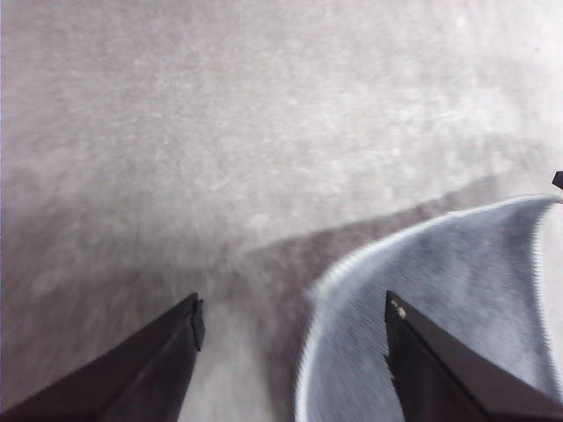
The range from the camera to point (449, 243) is 0.250 m.
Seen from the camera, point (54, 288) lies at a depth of 0.109 m.
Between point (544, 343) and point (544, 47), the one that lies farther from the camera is point (544, 47).
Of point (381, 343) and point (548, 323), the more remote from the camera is point (548, 323).
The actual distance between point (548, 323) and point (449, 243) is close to 0.164 m.
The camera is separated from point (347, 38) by 0.217 m.
